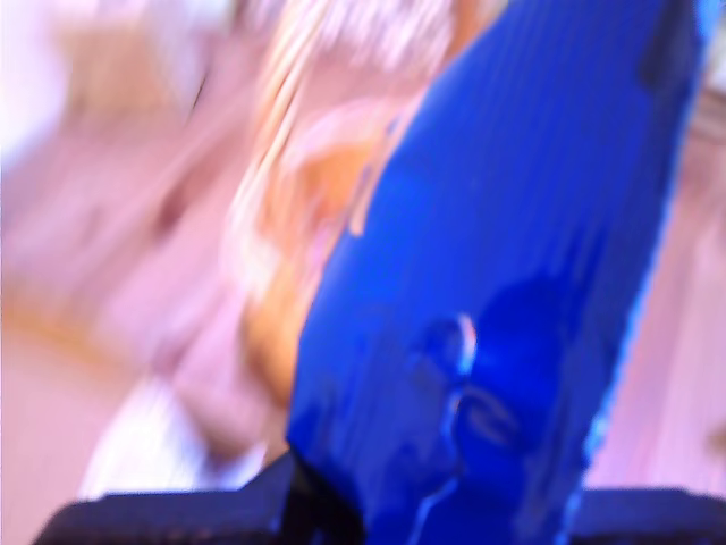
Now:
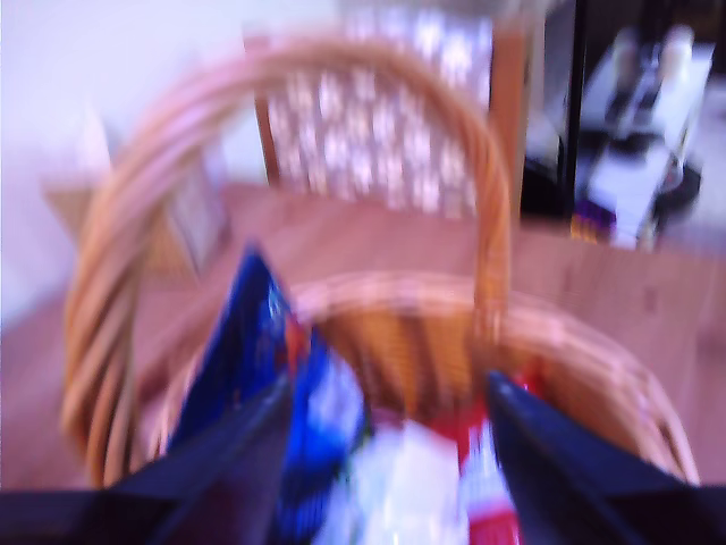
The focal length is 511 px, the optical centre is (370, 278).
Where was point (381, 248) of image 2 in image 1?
[348, 101]
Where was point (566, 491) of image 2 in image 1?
on the gripper
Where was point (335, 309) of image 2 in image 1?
[336, 142]
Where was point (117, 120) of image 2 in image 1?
out of view
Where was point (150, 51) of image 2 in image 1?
out of view
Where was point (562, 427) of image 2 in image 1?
on the gripper
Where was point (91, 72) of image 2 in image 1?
out of view
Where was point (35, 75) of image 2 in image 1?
out of view
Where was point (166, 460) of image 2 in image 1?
on the gripper
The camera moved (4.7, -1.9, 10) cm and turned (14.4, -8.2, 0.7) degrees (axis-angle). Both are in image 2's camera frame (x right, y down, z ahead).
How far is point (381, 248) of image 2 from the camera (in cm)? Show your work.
In image 1: (348, 101)
Lens distortion: small
With the camera's turn undone = (348, 101) rotated by (-14.4, 8.2, -0.7) degrees = (420, 236)
Parallax in x = 420 − 381 = 39 px
Pixels from centre = 420 − 370 = 50 px
Depth = (focal length × move right − pixels from centre × move ahead) ÷ parallax = (511 × 4.7 − 50 × 10) ÷ 39 = (2401.7 − 500) ÷ 39 = 1901.7 ÷ 39 = 48.8 cm
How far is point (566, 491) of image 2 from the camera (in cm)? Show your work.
In image 1: it moves with the camera, so can't triangulate
Depth by eye ≈ 8.8 cm
